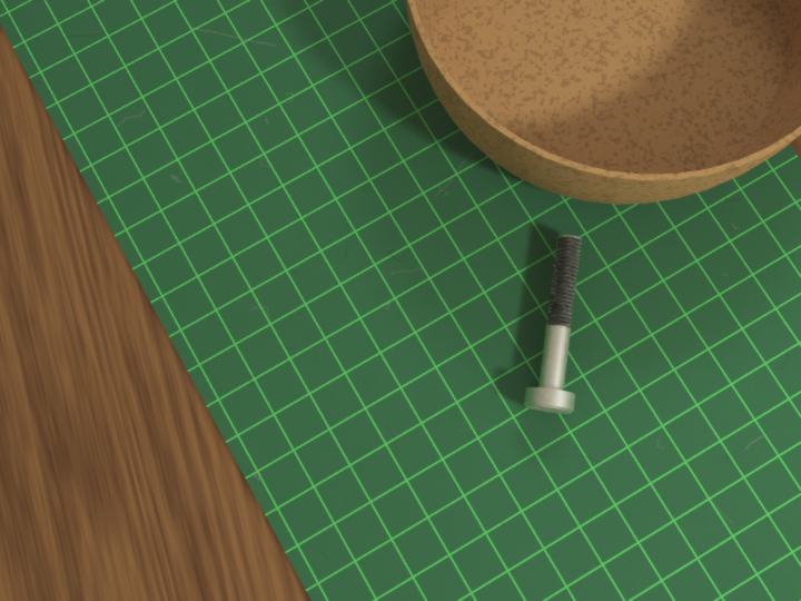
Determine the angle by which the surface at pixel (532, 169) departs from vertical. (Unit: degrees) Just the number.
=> 5
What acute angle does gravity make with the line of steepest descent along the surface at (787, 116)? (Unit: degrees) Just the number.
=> 16
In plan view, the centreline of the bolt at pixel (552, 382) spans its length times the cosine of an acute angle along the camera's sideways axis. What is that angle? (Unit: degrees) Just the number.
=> 81
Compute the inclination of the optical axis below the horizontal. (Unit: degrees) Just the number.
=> 79
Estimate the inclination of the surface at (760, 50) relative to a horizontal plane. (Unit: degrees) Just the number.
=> 0
